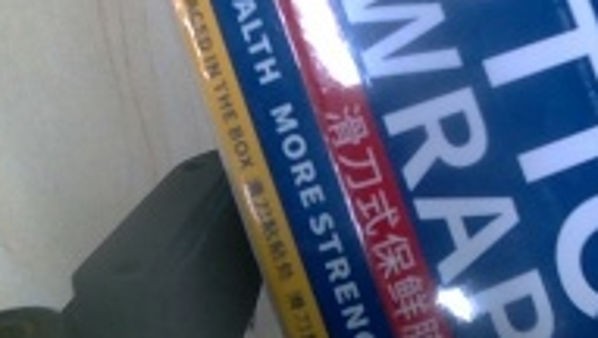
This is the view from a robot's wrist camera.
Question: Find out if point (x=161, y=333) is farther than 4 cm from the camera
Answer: Yes

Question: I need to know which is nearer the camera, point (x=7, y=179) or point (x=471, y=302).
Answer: point (x=471, y=302)

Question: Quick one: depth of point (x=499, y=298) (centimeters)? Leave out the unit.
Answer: 6.0

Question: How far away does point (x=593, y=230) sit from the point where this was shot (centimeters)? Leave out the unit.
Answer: 5.9

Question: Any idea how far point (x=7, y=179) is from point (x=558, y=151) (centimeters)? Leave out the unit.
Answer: 10.1

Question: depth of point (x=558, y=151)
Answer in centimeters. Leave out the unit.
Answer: 5.9

